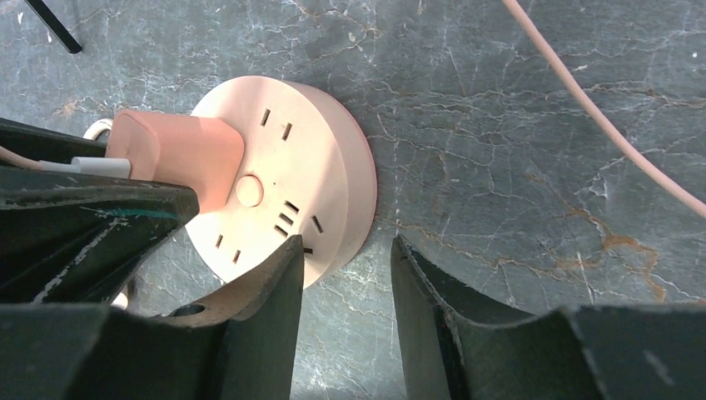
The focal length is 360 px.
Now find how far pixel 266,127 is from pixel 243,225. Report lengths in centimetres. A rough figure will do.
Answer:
The distance is about 5 centimetres.
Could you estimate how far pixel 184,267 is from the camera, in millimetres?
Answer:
Pixel 184,267 sits about 236 millimetres away.
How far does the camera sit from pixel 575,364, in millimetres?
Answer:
Estimated at 32 millimetres.
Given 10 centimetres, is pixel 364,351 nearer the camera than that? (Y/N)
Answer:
N
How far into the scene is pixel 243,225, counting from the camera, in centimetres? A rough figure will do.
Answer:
It's about 17 centimetres away.
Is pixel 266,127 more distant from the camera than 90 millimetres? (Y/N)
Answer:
Y
